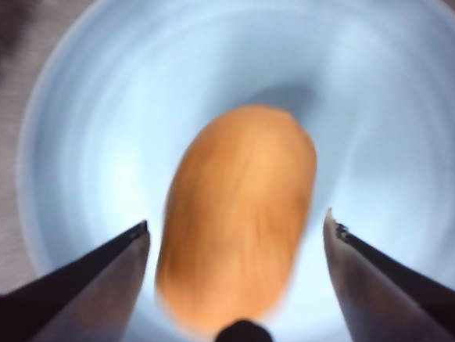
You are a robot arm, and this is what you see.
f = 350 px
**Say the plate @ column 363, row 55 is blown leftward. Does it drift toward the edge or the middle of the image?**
the middle

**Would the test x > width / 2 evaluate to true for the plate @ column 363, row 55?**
yes

